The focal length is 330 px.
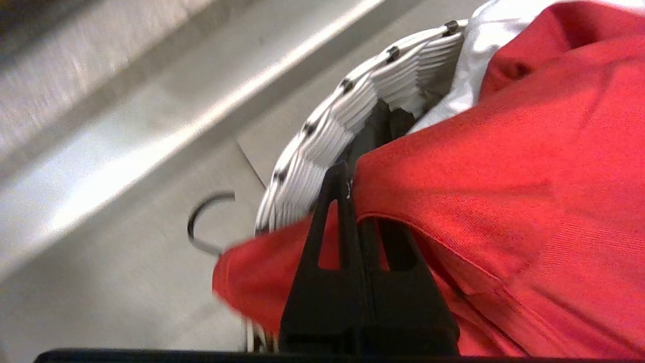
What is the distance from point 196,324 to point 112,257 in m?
0.198

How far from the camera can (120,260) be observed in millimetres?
588

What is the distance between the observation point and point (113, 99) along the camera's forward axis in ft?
1.202

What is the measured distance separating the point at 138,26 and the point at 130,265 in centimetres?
40.5

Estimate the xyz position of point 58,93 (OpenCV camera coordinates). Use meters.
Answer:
(-0.294, -0.101, 0.372)

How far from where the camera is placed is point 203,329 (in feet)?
1.798

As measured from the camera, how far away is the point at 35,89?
37.5cm

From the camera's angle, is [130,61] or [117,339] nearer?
[130,61]

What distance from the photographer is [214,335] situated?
54.5cm

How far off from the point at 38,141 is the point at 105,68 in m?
0.107

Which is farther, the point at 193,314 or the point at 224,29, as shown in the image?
the point at 193,314

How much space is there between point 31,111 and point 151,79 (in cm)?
13.8

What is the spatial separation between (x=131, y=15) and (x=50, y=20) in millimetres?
77

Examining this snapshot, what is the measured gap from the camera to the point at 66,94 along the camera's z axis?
14.61 inches

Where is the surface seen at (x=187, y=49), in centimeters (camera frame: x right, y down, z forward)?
(-14.8, -15.0, 37.0)

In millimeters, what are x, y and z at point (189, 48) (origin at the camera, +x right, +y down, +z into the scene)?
(-147, -150, 370)

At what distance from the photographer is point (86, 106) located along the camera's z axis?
36.6 cm

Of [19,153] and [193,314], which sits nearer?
[19,153]

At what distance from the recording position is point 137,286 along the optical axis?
0.578 m

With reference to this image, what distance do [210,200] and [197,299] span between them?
0.168m

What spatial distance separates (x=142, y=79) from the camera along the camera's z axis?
0.367 meters
